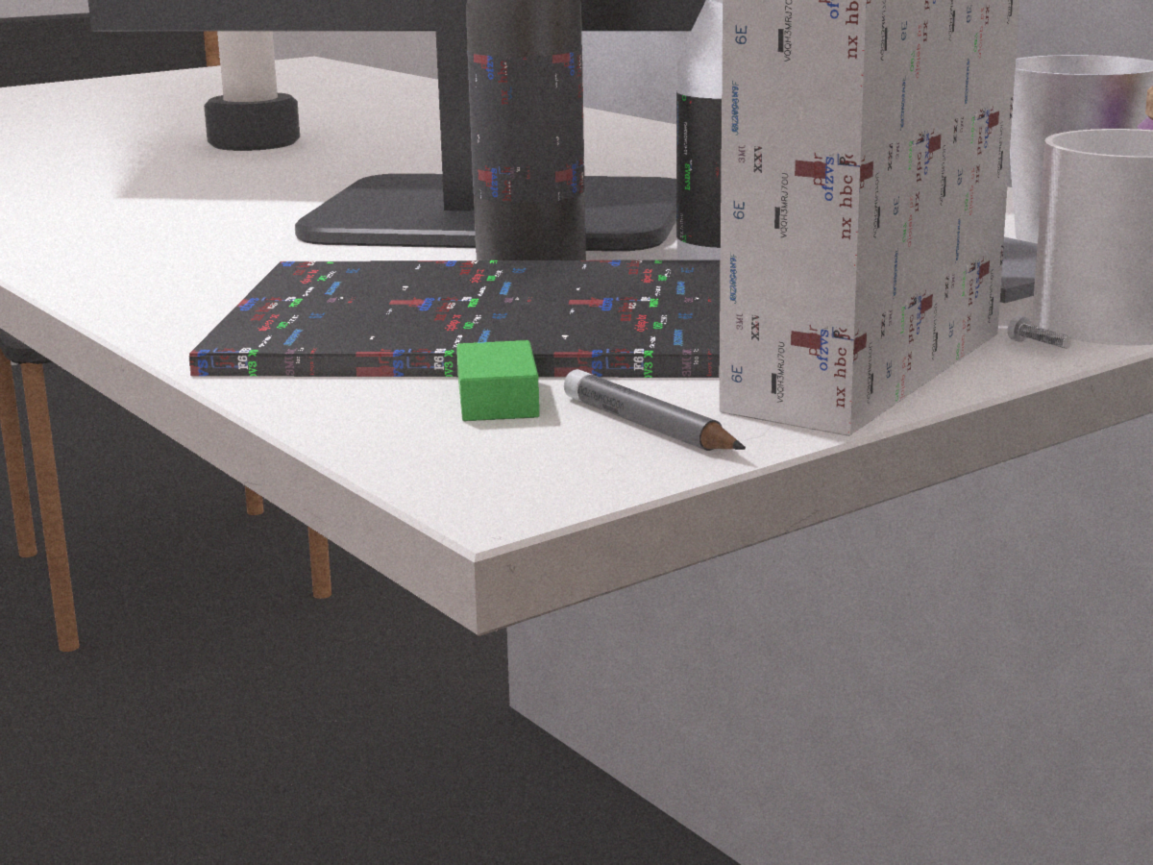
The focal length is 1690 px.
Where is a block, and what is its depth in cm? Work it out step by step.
Position in the image: (498, 381)
Endpoints: (458, 382), (538, 378)
Span in the image = √((538 − 458)² + (382 − 378)²) = 80 px
True span ≈ 3.2 cm
Depth = focal length × true span ÷ span in the image = 1690 × 3.2 ÷ 80 = 67.6 cm
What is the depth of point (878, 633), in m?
1.63
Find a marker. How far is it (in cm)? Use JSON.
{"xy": [650, 411], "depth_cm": 65.7}
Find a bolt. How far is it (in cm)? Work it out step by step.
Position in the image: (1027, 331)
Endpoints: (1008, 325), (1071, 343)
Span in the image = √((1071 − 1008)² + (343 − 325)²) = 66 px
True span ≈ 3.1 cm
Depth = focal length × true span ÷ span in the image = 1690 × 3.1 ÷ 66 = 79.4 cm
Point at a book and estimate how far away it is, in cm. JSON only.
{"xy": [471, 308], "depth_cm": 80.1}
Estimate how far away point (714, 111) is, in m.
0.86
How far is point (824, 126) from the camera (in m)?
0.62
